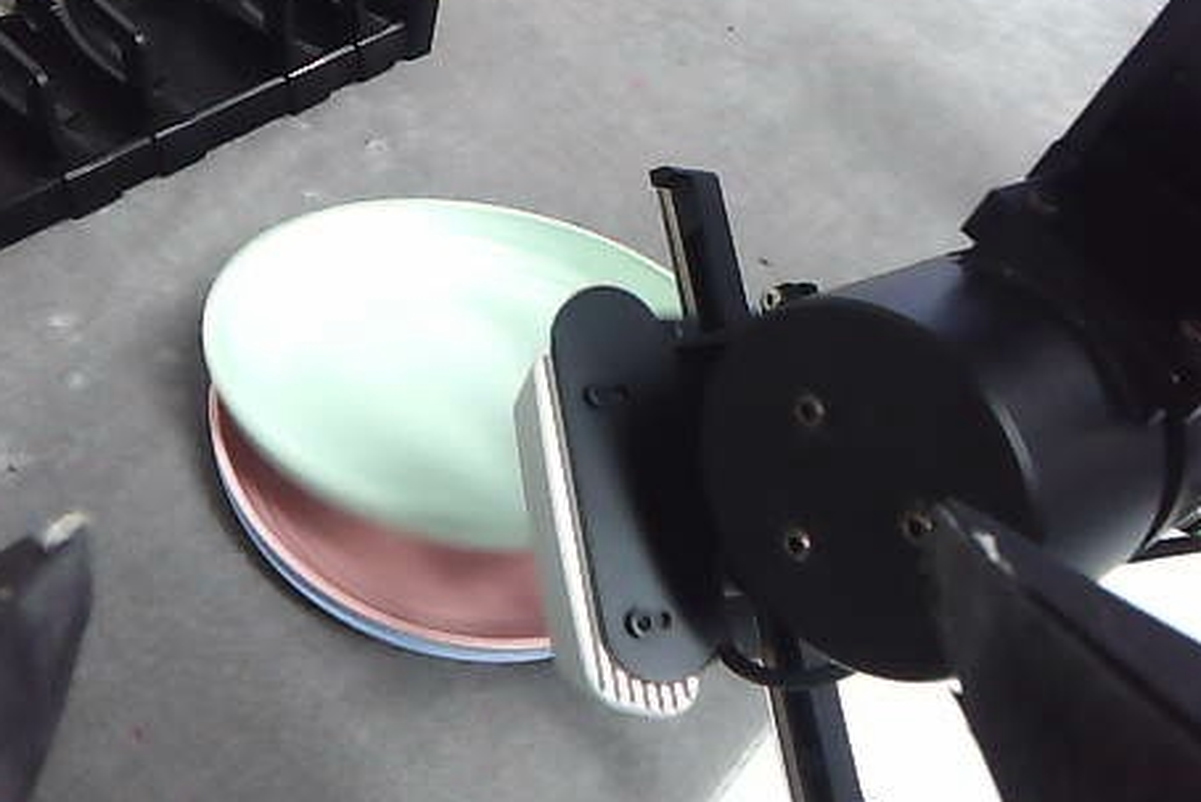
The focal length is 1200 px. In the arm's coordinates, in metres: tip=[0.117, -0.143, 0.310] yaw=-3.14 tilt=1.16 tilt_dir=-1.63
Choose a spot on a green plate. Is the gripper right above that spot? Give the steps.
Green plate: at (400, 350)
Where the gripper would land: below the image
Gap right in the image ~ -0.007 m
Gap up in the image ~ 0.251 m
Image right, in the arm's axes = (cos(yaw), sin(yaw)) = (cos(-3.14), sin(-3.14)) = (-1.000, -0.002)
Image up, in the arm's axes = (-sin(yaw), cos(yaw)) = (0.002, -1.000)
Move = gap right * image right + gap up * image up = -0.007 * (-1.000, -0.002) + 0.251 * (0.002, -1.000) = (0.008, -0.251) m
Goal = tip + move = (0.117, -0.143) + (0.008, -0.251) = (0.125, -0.394) m
Length of the move = sqrt(0.008**2 + (-0.251)**2) = 0.251 m
Lined up (within 0.02 m)? 0.251 >= 0.02, so no
